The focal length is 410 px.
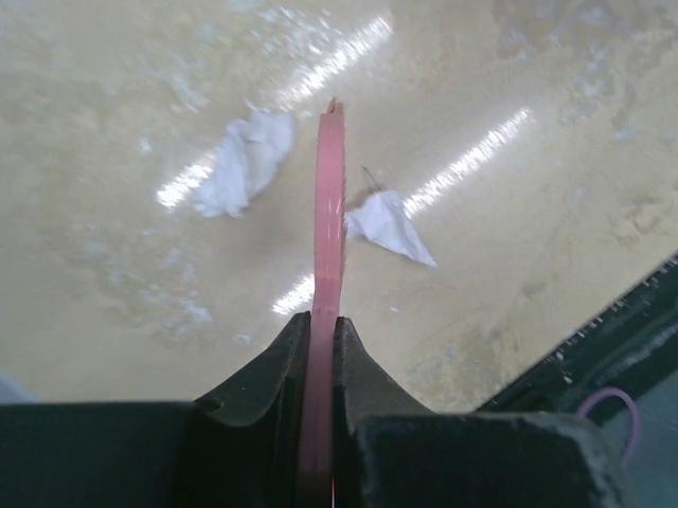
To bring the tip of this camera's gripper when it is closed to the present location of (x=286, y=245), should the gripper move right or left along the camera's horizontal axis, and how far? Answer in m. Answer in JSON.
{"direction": "left", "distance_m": 0.042}

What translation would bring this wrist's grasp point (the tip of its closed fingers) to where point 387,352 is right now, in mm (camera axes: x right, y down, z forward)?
(47, 65, 239)

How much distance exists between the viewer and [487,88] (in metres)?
0.34

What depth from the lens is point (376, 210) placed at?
0.33 metres

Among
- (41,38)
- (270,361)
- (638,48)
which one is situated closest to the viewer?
(270,361)

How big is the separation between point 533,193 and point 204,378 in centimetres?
33.8

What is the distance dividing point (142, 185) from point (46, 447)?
1.076ft

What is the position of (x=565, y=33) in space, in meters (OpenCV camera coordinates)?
(0.183, -0.187, 0.340)

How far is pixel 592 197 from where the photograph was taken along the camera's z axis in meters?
0.38

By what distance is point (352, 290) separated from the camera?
0.37m

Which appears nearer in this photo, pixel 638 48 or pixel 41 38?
pixel 41 38

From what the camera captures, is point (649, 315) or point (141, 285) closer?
point (141, 285)

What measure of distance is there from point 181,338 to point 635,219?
1.424 feet

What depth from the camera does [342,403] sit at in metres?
0.08

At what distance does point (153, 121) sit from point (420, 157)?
0.698 ft

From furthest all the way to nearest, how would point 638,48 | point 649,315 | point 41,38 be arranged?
point 649,315 > point 638,48 > point 41,38

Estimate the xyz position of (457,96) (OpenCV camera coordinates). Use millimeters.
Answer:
(92, -133, 340)

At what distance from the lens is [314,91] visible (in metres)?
0.32

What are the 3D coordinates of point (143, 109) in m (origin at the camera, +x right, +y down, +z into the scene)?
(-0.152, -0.111, 0.308)

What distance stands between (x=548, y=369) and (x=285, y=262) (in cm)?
28.6

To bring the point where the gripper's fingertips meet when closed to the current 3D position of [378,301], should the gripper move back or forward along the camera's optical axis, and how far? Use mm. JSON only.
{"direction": "forward", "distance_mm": 225}

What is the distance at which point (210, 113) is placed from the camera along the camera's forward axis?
12.44 inches

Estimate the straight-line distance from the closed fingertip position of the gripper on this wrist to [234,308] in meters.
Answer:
0.23

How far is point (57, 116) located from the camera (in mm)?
301

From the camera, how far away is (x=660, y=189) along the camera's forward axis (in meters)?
0.39

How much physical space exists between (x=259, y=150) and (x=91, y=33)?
0.14m

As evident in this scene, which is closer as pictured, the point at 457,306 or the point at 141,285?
the point at 141,285
